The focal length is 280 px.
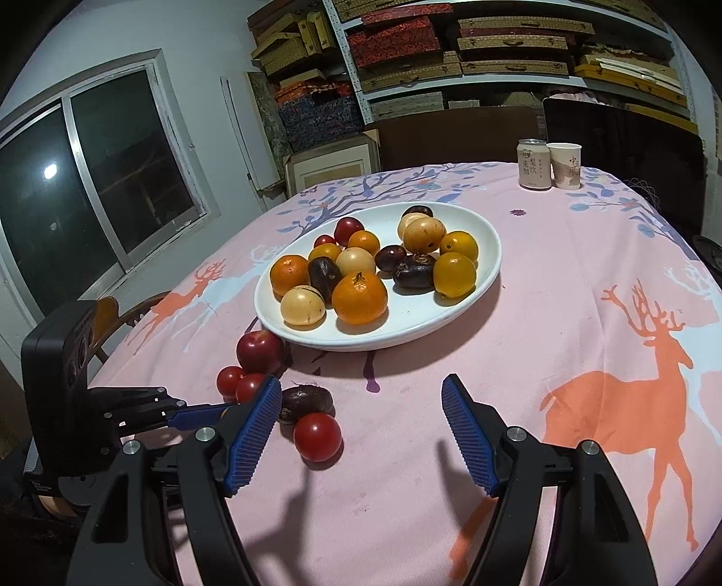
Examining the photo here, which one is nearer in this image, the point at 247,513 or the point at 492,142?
the point at 247,513

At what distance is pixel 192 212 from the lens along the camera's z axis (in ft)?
4.143

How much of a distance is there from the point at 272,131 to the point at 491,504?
6.420ft

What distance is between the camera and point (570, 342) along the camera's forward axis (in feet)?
0.524

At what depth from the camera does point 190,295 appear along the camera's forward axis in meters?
0.404

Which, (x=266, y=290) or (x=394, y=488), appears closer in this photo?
(x=394, y=488)

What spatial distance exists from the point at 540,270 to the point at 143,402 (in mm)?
374

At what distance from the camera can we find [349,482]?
0.138 metres

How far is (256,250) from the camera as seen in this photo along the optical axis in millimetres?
449

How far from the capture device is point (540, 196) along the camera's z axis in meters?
0.374

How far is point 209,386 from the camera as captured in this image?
232 mm

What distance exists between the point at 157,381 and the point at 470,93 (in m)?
1.564

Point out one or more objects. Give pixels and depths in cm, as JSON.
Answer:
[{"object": "red tomato", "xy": [317, 436], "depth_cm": 14.4}]

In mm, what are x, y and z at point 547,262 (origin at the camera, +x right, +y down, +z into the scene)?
(192, -47, 241)

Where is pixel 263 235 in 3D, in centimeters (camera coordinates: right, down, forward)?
(-19.9, -14.5, 52.1)

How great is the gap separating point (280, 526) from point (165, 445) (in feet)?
0.456

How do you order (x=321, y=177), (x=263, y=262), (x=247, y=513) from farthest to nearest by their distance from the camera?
(x=321, y=177) > (x=263, y=262) > (x=247, y=513)

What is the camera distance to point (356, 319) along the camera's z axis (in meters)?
0.221
